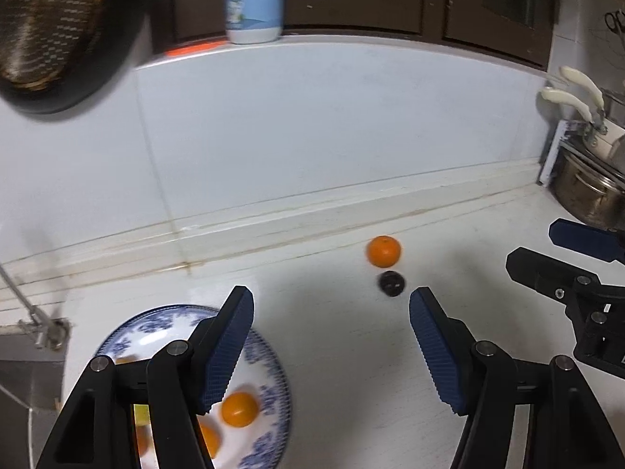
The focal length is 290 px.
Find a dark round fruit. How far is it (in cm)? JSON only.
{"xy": [391, 283], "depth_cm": 30.5}
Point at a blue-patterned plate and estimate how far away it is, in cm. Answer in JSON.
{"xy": [269, 373], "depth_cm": 22.8}
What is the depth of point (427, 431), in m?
0.192
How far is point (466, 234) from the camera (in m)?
0.409
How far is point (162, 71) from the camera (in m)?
0.219
